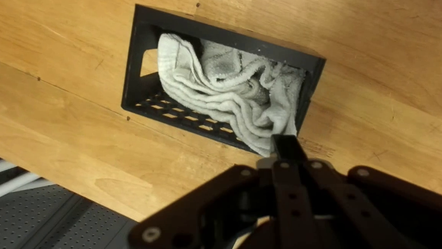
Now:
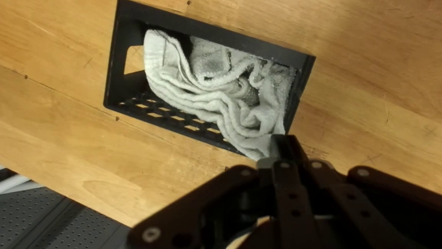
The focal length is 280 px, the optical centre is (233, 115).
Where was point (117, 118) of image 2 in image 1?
[128, 118]
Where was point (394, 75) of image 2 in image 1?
[399, 73]
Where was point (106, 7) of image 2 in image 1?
[117, 10]
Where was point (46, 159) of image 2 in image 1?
[58, 158]
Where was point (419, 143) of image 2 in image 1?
[424, 140]
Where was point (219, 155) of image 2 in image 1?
[228, 153]
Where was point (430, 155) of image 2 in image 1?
[435, 151]
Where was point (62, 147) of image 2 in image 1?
[74, 146]
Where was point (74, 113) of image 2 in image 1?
[86, 113]
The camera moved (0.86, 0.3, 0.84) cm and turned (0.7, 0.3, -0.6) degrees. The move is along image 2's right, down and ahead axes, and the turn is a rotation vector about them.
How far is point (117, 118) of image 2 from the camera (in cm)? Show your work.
Match in image 1: (128, 118)
Lens distortion: small
Corrected for the turn = (128, 118) rotated by (-0.7, -0.3, 0.6) degrees = (126, 120)
Disparity in x = 126 - 117 = 9 px, too small to triangulate
Depth by eye: about 35.9 cm
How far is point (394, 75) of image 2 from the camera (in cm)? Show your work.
Match in image 1: (399, 73)
Lens distortion: small
Corrected for the turn = (399, 73) rotated by (-0.7, -0.3, 0.6) degrees = (397, 78)
Disparity in x = 397 - 394 = 3 px, too small to triangulate
Depth by eye: about 29.0 cm
